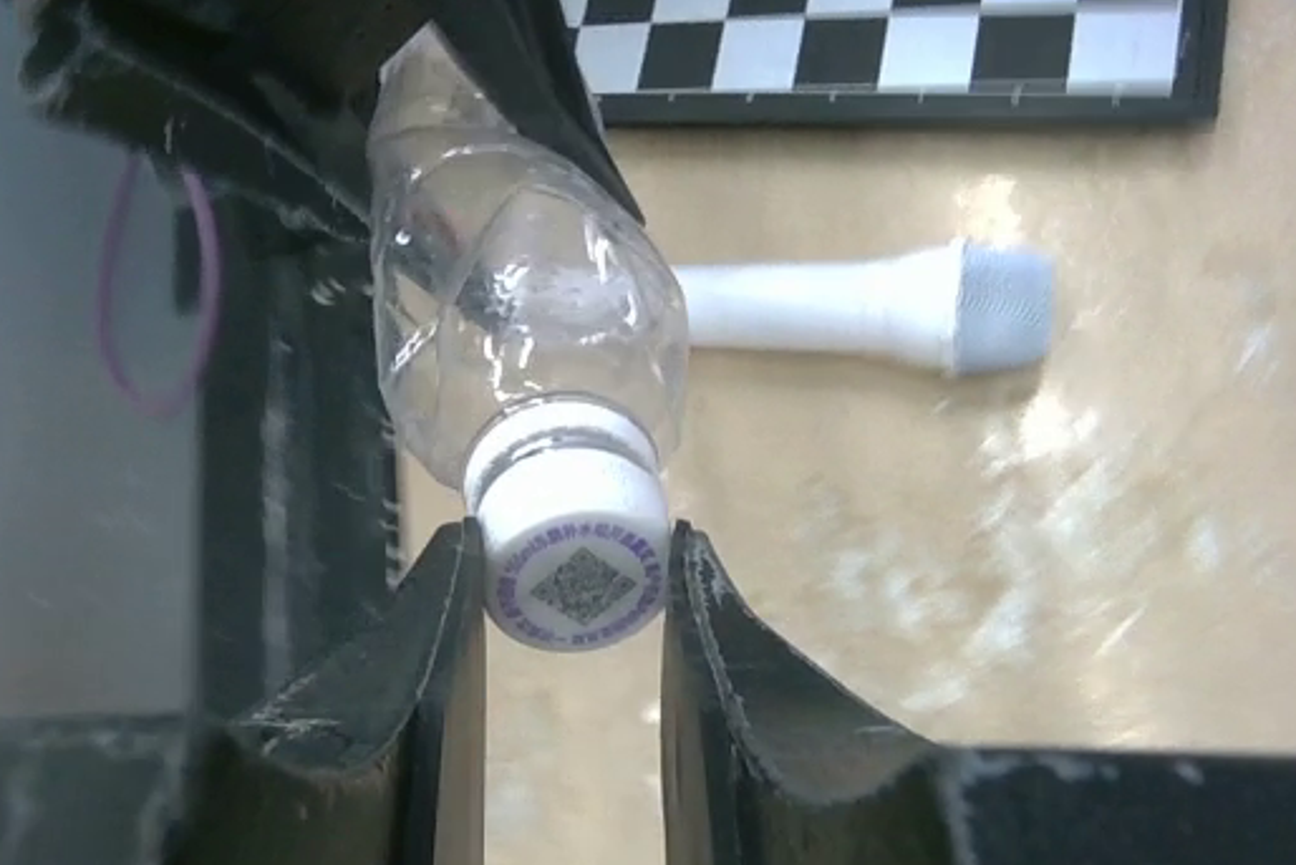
Q1. Which is longer in reality, the bottle or the white cap at column 563, row 485?
A1. The bottle

Q2. Does the white cap at column 563, row 485 have to move farther from or closer to the camera to get to the white microphone?
A2. Farther

Q3. I'm trying to figure out the layout here. Is the white microphone on the left or the right of the white cap at column 563, row 485 in the photo?
A3. Right

Q4. From the white microphone, is the white cap at column 563, row 485 down or up in the frame?
A4. Down

